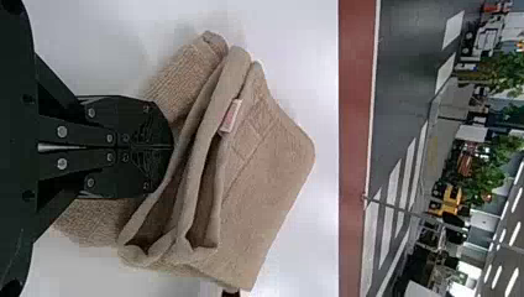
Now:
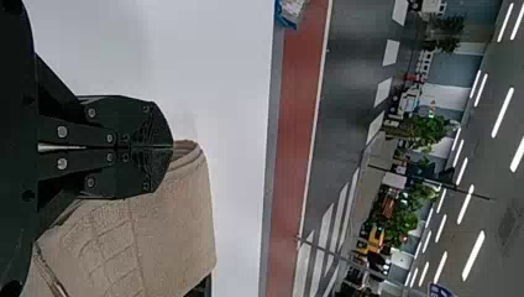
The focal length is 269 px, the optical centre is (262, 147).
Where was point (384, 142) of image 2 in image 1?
[457, 90]
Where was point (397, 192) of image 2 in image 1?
[475, 147]
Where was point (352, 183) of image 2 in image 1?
[420, 140]
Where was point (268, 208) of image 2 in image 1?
hidden
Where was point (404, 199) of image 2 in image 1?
[485, 154]
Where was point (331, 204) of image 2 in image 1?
[398, 162]
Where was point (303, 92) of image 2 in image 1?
[358, 34]
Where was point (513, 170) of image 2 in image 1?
out of view
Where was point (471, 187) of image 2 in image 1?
out of view
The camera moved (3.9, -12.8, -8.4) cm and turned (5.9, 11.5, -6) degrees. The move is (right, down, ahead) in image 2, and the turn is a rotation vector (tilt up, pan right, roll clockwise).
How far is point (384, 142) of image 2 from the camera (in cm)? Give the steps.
In image 1: (457, 90)
Lens distortion: small
Corrected for the turn = (457, 90) rotated by (-5.9, -11.5, 6) degrees = (385, 139)
Disparity in y = 139 - 142 = -3 px, too small to triangulate
Depth ≈ 880.7 cm
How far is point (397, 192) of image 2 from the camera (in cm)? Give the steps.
In image 1: (475, 147)
Lens distortion: small
Corrected for the turn = (475, 147) rotated by (-5.9, -11.5, 6) degrees = (397, 190)
Disparity in y = 190 - 192 = -2 px, too small to triangulate
Depth ≈ 1206.9 cm
